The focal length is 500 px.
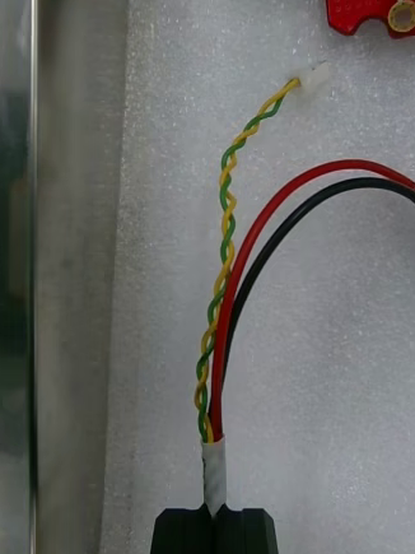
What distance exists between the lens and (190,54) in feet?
0.367

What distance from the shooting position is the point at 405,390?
0.117 metres

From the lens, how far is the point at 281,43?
0.109 m

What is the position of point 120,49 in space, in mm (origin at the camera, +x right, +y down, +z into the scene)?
(-20, -51, 113)

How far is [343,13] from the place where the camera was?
0.338 feet

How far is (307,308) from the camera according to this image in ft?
0.384

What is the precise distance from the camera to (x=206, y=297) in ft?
0.392

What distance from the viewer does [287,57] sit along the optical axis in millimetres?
110

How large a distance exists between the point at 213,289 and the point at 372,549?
76mm

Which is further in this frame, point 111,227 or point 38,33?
point 111,227

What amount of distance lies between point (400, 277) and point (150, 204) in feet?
0.196

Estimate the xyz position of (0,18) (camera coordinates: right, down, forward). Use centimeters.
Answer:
(-3.7, -4.6, 9.0)

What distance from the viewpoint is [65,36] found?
98 millimetres

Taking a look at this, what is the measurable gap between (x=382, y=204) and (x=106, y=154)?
0.063 meters

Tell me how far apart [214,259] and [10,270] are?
4.5cm

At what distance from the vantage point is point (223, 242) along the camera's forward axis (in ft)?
0.379

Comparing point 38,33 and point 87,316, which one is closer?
point 38,33

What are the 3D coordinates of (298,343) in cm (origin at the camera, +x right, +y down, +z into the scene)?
(2.1, 1.6, 11.8)

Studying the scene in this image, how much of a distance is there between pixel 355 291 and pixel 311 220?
19mm

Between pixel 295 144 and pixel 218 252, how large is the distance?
3.0 cm
